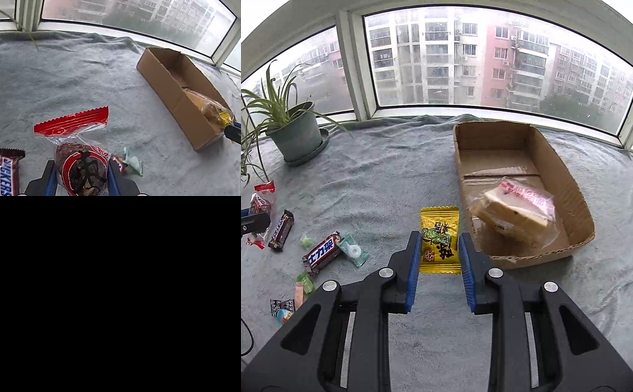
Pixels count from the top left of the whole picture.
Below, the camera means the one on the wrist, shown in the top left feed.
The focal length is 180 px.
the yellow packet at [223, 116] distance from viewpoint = 0.307 m
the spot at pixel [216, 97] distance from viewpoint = 0.431 m
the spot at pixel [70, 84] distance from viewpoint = 0.304 m
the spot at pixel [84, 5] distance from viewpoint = 0.433 m
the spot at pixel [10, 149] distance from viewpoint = 0.167 m
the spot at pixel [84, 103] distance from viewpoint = 0.286 m
